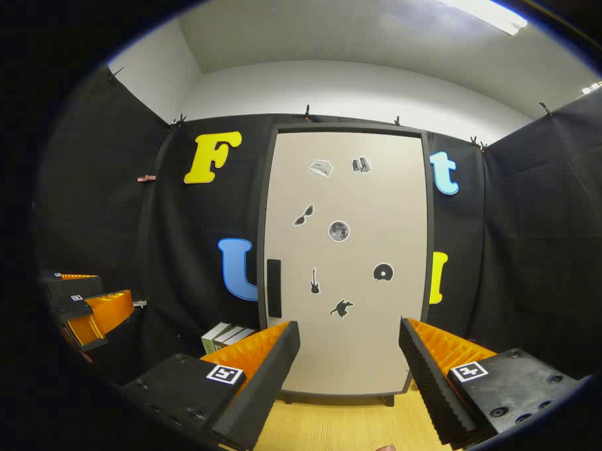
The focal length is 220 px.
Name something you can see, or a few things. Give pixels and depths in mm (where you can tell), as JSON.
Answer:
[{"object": "table", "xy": [344, 427]}, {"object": "dark handle", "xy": [274, 288], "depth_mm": 435}]

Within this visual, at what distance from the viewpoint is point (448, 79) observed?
3.672 feet

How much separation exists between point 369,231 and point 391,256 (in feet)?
0.251

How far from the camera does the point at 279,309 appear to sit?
42.5 centimetres

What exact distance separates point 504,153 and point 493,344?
0.952 metres

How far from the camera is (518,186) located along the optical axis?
467 mm

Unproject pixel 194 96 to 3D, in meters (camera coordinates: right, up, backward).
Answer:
(-0.766, 0.933, -1.022)

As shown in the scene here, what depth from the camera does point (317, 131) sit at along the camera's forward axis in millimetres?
473

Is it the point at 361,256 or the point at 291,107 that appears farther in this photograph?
the point at 291,107

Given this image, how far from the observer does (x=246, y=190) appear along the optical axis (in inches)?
37.69

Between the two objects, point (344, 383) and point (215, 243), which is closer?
point (344, 383)

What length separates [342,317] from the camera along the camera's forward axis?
406 millimetres

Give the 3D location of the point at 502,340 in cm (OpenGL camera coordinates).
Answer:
(74.7, -53.3, -41.5)

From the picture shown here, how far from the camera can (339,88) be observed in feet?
3.674

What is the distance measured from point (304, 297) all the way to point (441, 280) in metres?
0.945

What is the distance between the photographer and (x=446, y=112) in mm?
1040

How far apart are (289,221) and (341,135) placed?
0.859ft

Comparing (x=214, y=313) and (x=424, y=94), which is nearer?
(x=214, y=313)
